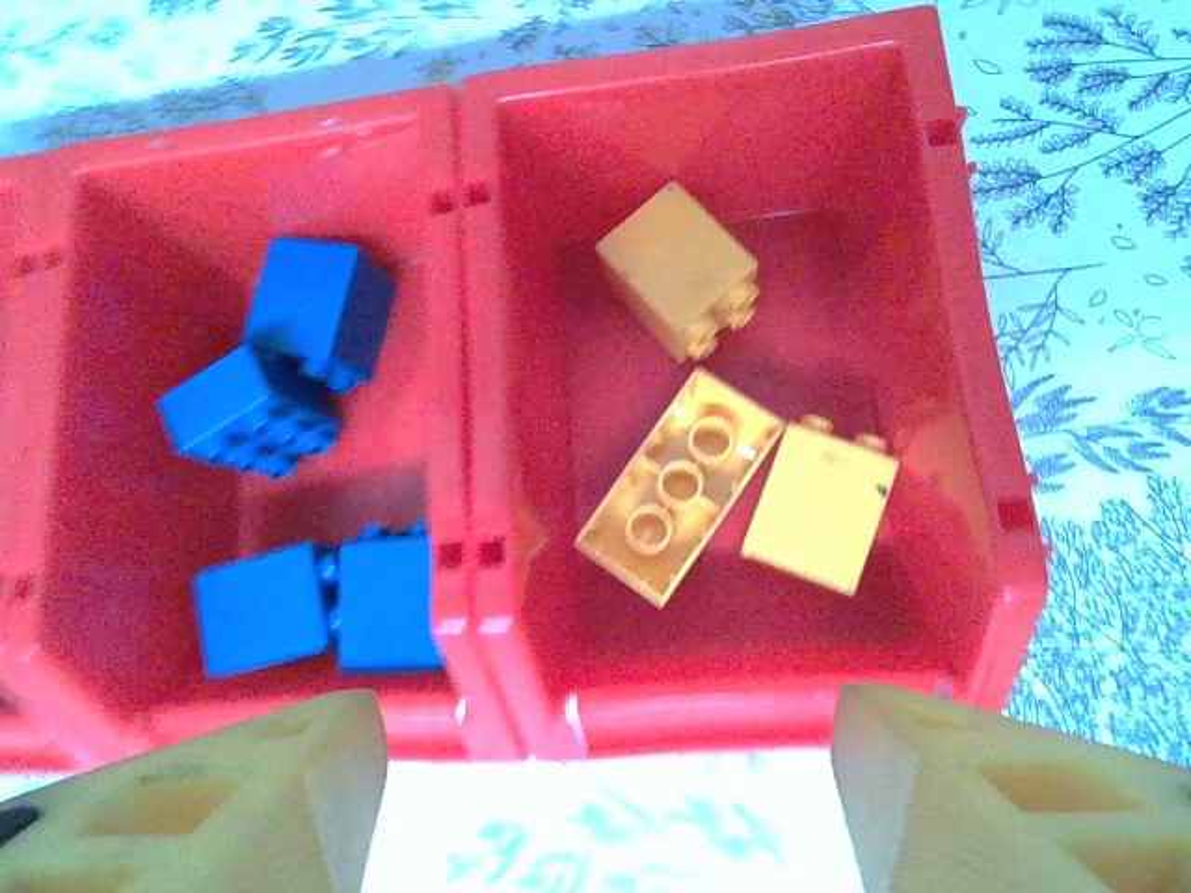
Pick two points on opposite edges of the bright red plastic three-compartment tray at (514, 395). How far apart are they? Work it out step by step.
Real span ~ 17.7 cm
Edges: (435, 90), (536, 754)
Span in the image = sqrt((536 - 435)**2 + (754 - 90)**2) = 672 px
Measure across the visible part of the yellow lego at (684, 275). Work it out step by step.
Real span ~ 4.8 cm
Edges: (630, 216), (734, 328)
Span in the image = sqrt((734 - 630)**2 + (328 - 216)**2) = 153 px
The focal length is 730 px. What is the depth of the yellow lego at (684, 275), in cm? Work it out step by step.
Distance from the camera = focal length * real span / span in the image = 730 * 4.8 / 153 = 22.9 cm
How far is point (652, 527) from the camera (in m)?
0.217
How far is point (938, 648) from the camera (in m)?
0.189
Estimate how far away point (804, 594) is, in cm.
22.5
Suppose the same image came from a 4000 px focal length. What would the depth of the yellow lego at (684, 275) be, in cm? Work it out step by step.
Distance from the camera = focal length * real span / span in the image = 4000 * 4.8 / 153 = 125.5 cm
